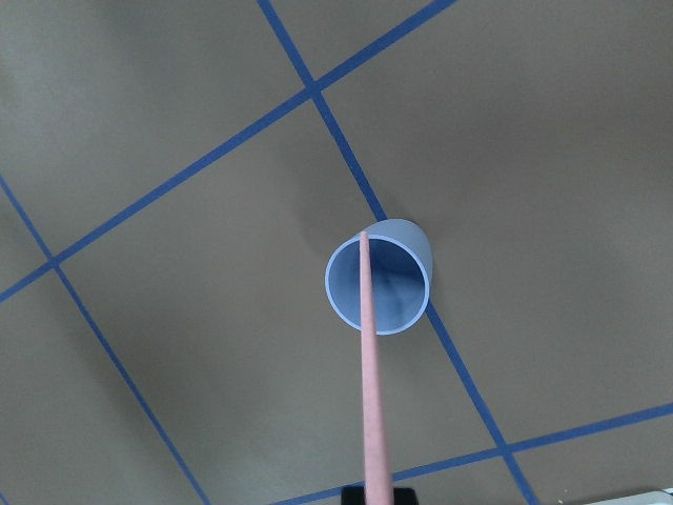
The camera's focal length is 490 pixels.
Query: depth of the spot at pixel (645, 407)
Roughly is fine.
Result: 43 cm
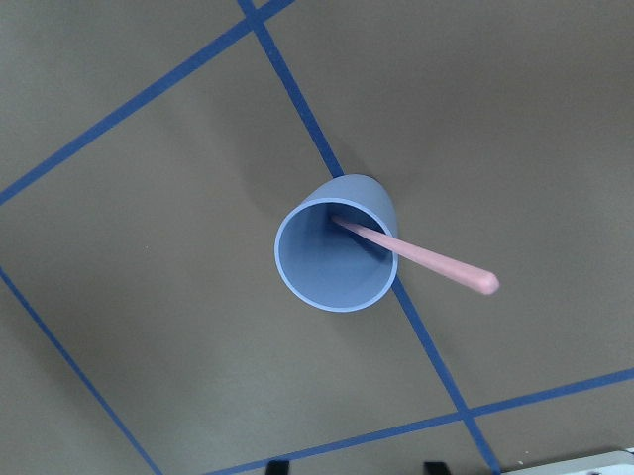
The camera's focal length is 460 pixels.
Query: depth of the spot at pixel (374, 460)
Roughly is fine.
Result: 49 cm
